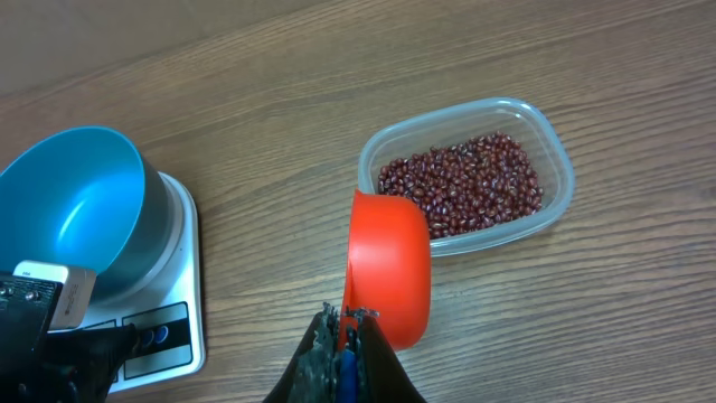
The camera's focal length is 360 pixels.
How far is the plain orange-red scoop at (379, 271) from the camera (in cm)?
12.3
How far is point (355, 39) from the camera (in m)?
0.458
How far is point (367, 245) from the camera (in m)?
0.116
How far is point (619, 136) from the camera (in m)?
0.350
